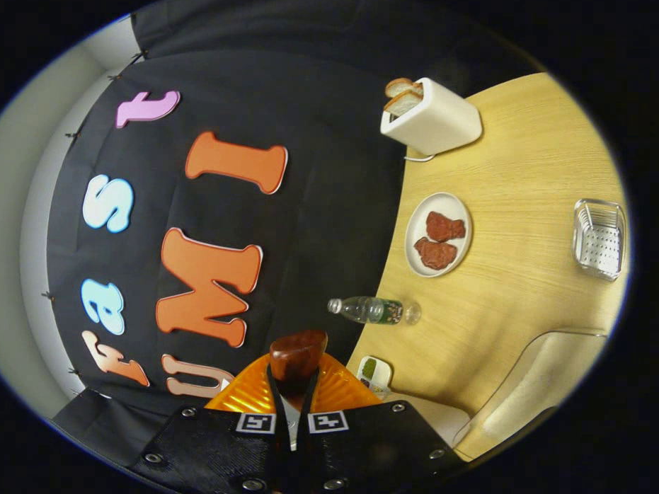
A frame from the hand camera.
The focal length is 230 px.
i need the depth for the plate at 417,226 Answer: approximately 53.9 cm
i need the depth for the spot at 265,95 Answer: approximately 52.6 cm
i need the depth for the toaster at 433,117 Answer: approximately 32.5 cm
i need the depth for the spot at 243,312 Answer: approximately 58.6 cm
i need the depth for the wooden spoon at 298,354 Answer: approximately 9.4 cm
